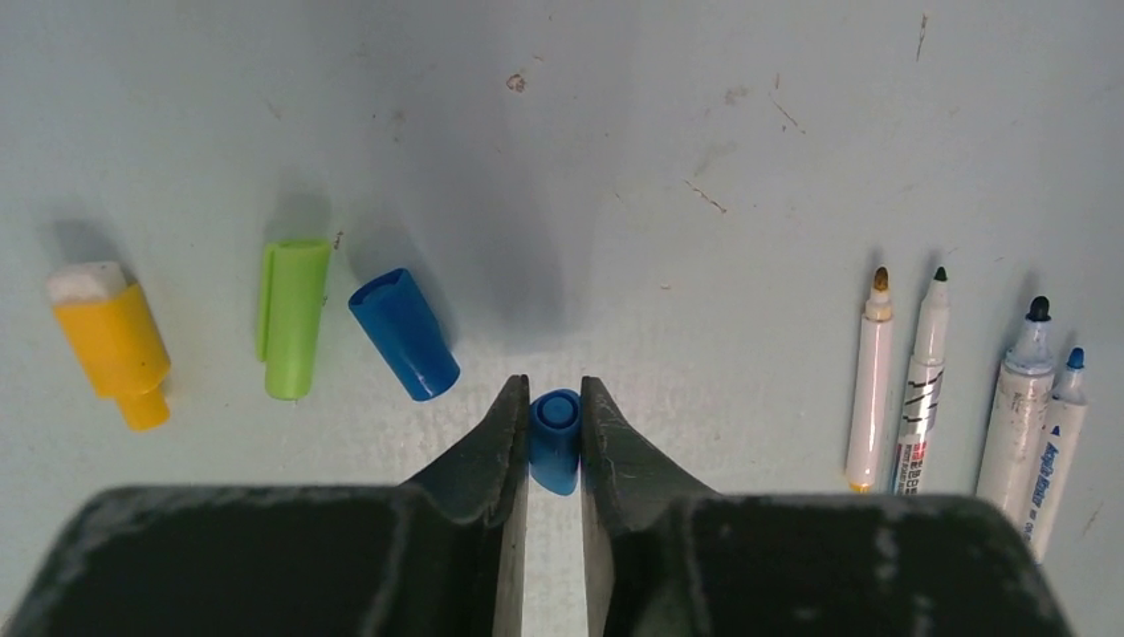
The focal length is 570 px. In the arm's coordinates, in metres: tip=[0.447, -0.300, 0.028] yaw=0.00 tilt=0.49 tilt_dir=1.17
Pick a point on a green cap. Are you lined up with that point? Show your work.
Green cap: at (294, 259)
Where the gripper would land: (546, 359)
Offset right in the image ≈ -0.059 m
Offset up in the image ≈ 0.038 m
Image right, in the arm's axes = (cos(yaw), sin(yaw)) = (cos(0.00), sin(0.00)) = (1.000, 0.000)
Image up, in the arm's axes = (-sin(yaw), cos(yaw)) = (0.000, 1.000)
Move = offset right × image right + offset up × image up = -0.059 × (1.000, 0.000) + 0.038 × (0.000, 1.000) = (-0.059, 0.038) m
Target = tip + move = (0.447, -0.300) + (-0.059, 0.038) = (0.388, -0.262) m
Distance to move = √((-0.059)² + 0.038²) = 0.070 m
Lined up (within 0.02 m)? 0.070 ≥ 0.02, so no
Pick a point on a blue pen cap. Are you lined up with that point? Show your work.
Blue pen cap: at (387, 305)
Where the gripper would land: (546, 359)
Offset right in the image ≈ -0.040 m
Offset up in the image ≈ 0.025 m
Image right, in the arm's axes = (cos(yaw), sin(yaw)) = (cos(0.00), sin(0.00)) = (1.000, 0.000)
Image up, in the arm's axes = (-sin(yaw), cos(yaw)) = (0.000, 1.000)
Move = offset right × image right + offset up × image up = -0.040 × (1.000, 0.000) + 0.025 × (0.000, 1.000) = (-0.040, 0.025) m
Target = tip + move = (0.447, -0.300) + (-0.040, 0.025) = (0.407, -0.275) m
Distance to move = √((-0.040)² + 0.025²) = 0.047 m
Lined up (within 0.02 m)? 0.047 ≥ 0.02, so no
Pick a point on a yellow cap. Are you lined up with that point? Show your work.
Yellow cap: at (110, 332)
Where the gripper would land: (546, 359)
Offset right in the image ≈ -0.100 m
Offset up in the image ≈ 0.024 m
Image right, in the arm's axes = (cos(yaw), sin(yaw)) = (cos(0.00), sin(0.00)) = (1.000, 0.000)
Image up, in the arm's axes = (-sin(yaw), cos(yaw)) = (0.000, 1.000)
Move = offset right × image right + offset up × image up = -0.100 × (1.000, 0.000) + 0.024 × (0.000, 1.000) = (-0.100, 0.024) m
Target = tip + move = (0.447, -0.300) + (-0.100, 0.024) = (0.347, -0.276) m
Distance to move = √((-0.100)² + 0.024²) = 0.103 m
Lined up (within 0.02 m)? 0.103 ≥ 0.02, so no
